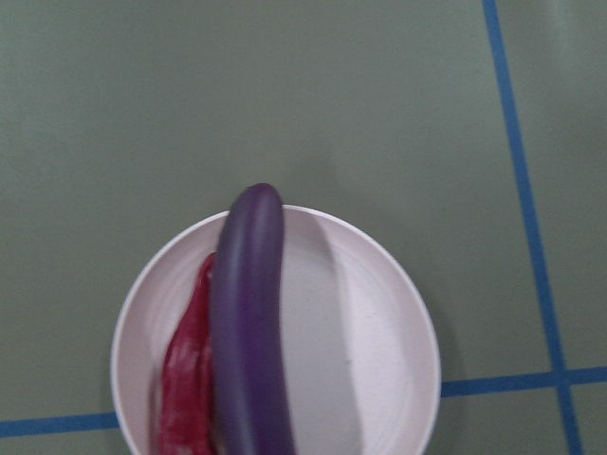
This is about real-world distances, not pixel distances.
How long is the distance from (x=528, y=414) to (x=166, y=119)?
326mm

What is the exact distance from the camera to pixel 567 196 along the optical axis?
1.046 feet

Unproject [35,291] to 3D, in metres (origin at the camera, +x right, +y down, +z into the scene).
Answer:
(-0.186, 0.043, 0.305)

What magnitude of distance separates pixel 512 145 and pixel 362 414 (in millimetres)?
220

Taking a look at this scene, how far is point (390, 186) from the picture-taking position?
31.9cm

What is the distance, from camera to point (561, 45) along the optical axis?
1.109ft

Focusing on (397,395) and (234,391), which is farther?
(397,395)

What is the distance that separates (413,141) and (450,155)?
3.0cm

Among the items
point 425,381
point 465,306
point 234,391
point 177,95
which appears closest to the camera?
point 234,391

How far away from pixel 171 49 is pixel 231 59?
4.7 centimetres

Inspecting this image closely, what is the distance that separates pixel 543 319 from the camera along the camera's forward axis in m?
0.30

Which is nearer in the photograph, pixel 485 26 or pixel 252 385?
pixel 252 385

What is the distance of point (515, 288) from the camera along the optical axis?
1.010ft

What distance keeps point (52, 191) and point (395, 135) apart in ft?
0.83

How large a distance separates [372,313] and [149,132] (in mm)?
207

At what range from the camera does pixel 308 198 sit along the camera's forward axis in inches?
12.47

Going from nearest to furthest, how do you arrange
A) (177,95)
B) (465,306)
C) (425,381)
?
1. (425,381)
2. (465,306)
3. (177,95)

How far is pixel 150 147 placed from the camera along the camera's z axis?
322 millimetres

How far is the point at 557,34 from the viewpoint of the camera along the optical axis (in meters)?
0.34

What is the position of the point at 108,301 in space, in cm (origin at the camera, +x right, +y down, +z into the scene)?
(-13.5, 5.0, 30.4)

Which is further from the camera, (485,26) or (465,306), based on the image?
(485,26)

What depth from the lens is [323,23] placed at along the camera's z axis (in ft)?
1.11

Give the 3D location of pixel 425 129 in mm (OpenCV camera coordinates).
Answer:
(90, -74, 326)
